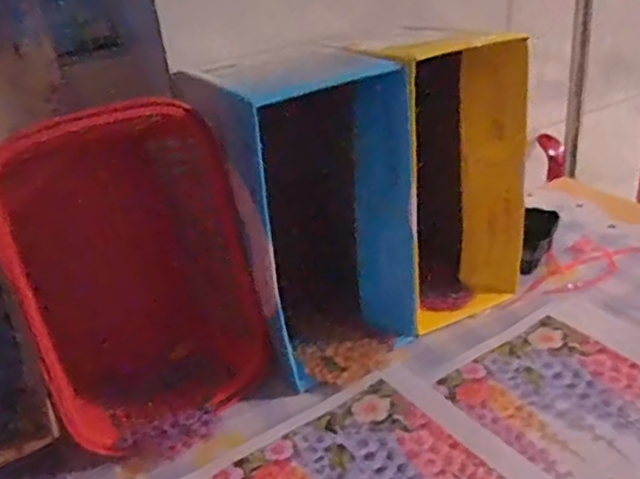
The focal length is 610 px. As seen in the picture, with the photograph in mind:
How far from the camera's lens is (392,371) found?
18.21 inches

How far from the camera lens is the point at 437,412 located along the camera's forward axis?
1.391 feet

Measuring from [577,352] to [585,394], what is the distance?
4.5cm

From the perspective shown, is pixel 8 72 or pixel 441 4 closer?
pixel 8 72

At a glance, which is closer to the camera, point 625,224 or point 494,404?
point 494,404

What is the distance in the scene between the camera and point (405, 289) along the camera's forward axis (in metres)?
0.486

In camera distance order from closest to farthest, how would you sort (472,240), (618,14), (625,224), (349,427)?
(349,427), (472,240), (625,224), (618,14)

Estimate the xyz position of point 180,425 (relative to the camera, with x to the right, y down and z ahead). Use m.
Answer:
(-0.098, 0.130, 0.428)

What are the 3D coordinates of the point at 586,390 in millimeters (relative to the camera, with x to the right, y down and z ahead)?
(187, 106, 430)

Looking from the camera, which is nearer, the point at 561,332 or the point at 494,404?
the point at 494,404

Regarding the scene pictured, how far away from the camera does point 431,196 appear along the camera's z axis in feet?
1.795

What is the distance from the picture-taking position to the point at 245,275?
0.458 meters

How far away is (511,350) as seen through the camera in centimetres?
47.4

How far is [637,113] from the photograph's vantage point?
3.290 feet

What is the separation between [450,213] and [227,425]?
0.263 m

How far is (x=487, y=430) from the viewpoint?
408 millimetres

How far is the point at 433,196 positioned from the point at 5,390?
374mm

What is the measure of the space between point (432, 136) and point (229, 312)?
226 millimetres

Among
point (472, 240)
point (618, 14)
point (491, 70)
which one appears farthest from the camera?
point (618, 14)

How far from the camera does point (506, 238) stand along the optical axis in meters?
0.532

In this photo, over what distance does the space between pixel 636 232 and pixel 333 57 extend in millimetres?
380

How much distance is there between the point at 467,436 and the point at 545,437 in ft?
0.162

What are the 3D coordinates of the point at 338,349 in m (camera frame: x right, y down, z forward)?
(0.015, 0.088, 0.493)
